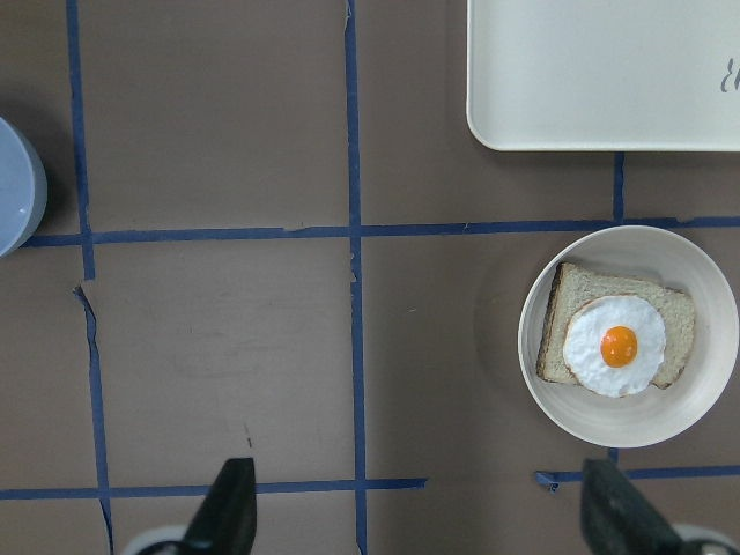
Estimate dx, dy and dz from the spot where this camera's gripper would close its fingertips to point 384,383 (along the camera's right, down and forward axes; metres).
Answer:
(-0.002, 0.039, 0.337)

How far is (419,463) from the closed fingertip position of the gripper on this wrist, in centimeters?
36.4

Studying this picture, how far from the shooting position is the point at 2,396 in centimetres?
48.9

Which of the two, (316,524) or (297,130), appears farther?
(316,524)

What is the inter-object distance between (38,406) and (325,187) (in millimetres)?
331

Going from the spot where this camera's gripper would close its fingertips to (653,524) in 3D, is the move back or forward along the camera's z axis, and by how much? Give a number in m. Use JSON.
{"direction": "back", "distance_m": 0.049}

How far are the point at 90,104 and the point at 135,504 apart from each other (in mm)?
367

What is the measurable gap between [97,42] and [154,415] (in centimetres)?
33.6

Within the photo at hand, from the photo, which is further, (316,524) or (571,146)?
(316,524)

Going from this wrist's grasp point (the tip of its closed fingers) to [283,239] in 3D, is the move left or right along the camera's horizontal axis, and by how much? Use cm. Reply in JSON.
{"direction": "left", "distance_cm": 9.3}

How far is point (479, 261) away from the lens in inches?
19.28

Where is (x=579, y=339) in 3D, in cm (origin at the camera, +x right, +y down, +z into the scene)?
(18.1, 5.2, 46.8)

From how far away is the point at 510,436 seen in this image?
1.656 feet

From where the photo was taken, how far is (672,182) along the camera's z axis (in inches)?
19.23

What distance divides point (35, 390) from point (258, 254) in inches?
9.46

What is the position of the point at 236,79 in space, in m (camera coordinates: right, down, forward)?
(-0.120, -0.176, 0.470)

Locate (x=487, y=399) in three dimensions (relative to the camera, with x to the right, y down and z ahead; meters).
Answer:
(0.107, 0.112, 0.501)

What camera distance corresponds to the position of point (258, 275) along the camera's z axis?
486mm

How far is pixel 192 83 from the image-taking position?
0.470 metres

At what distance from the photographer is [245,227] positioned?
18.97 inches

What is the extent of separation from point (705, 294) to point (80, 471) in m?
0.595

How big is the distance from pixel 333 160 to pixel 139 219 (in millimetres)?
181

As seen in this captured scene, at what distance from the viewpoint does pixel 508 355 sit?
19.60 inches

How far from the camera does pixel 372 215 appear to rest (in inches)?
19.04
